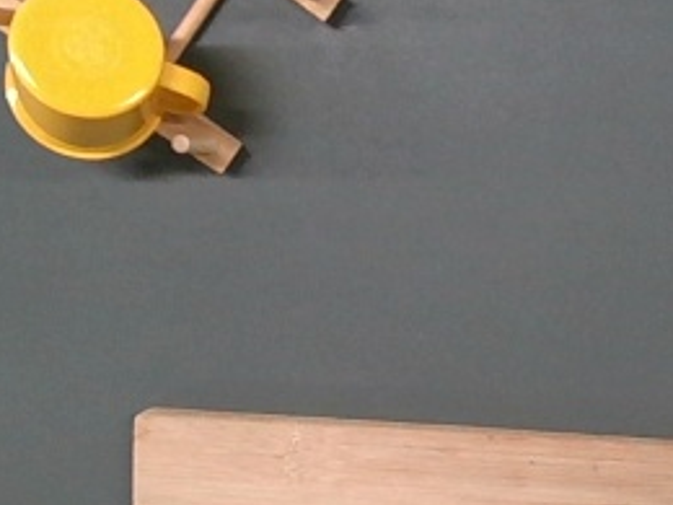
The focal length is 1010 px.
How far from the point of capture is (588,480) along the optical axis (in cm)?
53.5

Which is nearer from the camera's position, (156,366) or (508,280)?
(508,280)

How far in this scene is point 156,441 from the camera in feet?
1.934

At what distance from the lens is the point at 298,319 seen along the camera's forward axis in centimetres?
58.1

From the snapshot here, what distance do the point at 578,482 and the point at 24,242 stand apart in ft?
1.125

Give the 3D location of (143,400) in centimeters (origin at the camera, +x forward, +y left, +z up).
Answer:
(60.4, 10.8, -8.5)

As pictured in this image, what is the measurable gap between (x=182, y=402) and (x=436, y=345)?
150 mm

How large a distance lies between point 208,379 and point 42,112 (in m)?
0.179

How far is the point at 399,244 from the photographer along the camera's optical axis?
0.566m

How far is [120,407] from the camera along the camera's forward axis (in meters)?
0.608

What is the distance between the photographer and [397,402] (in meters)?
0.570

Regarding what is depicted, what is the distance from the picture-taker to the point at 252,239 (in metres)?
0.585

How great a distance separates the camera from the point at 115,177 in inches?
23.67

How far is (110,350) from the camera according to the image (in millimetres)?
607

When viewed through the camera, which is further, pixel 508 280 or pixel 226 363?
pixel 226 363

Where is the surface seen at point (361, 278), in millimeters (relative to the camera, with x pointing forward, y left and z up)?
(572, -15, -15)

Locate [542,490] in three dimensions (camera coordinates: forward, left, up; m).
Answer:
(0.541, -0.113, -0.132)

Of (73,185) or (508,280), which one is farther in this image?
(73,185)

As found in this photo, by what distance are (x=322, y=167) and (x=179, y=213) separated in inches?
3.38

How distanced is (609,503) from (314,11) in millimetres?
312

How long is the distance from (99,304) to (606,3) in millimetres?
332
